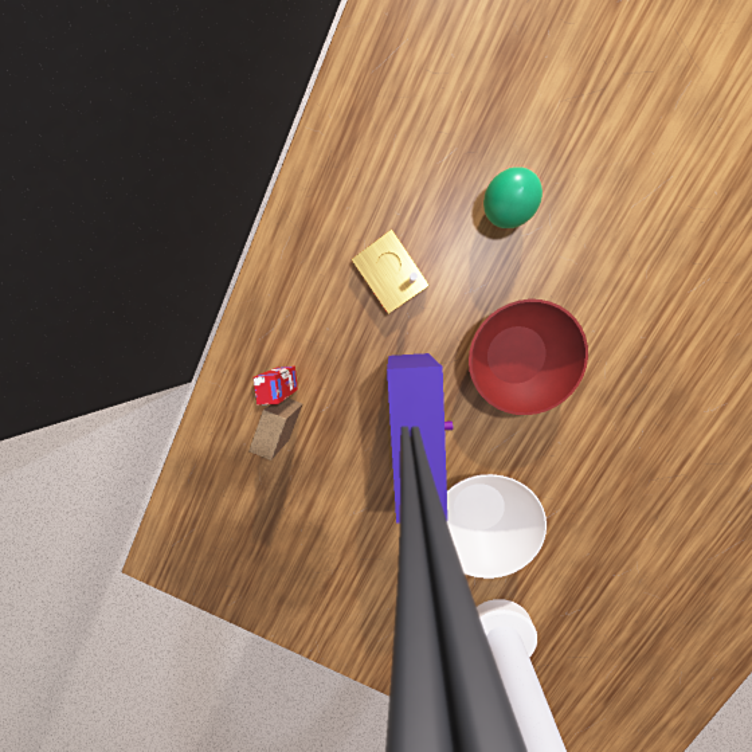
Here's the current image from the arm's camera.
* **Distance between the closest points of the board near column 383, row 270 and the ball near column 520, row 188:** 0.088 m
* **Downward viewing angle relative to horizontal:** 80 deg
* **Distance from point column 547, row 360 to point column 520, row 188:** 0.189 m
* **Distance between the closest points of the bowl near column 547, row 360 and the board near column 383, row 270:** 0.073 m
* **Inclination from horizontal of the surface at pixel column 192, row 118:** 90 deg
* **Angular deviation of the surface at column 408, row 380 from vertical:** 90 deg
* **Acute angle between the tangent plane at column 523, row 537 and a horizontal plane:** 54 deg
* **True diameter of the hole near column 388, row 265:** 0.028 m
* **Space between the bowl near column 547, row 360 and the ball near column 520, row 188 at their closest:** 0.076 m
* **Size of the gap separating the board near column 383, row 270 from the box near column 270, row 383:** 0.131 m
